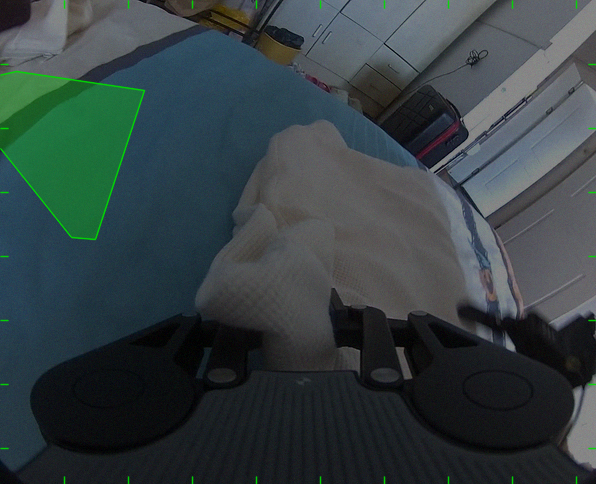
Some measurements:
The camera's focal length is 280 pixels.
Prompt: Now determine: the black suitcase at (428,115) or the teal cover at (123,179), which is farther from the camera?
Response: black suitcase

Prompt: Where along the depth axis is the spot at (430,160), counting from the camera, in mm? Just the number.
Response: 1164

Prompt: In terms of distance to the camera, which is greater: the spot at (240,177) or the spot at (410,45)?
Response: spot at (410,45)

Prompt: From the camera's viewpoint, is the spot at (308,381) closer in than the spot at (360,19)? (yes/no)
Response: Yes

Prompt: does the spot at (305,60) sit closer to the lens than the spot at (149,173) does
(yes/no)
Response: No

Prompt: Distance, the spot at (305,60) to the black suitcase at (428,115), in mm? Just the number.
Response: 890

